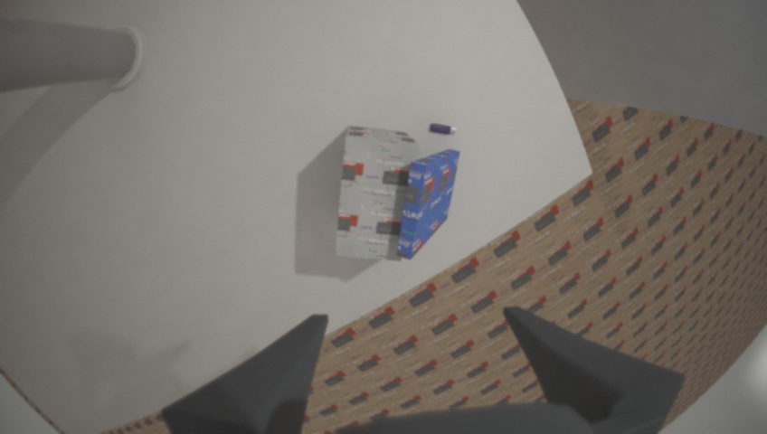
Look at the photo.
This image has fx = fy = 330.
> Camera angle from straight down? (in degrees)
Around 22 deg.
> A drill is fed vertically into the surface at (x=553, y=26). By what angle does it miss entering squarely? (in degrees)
Around 90 deg.
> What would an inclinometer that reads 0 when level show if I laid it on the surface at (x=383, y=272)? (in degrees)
Around 0 deg.
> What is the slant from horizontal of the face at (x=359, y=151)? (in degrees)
Around 0 deg.
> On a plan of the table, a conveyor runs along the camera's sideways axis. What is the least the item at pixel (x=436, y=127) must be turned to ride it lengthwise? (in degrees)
Around 9 deg.
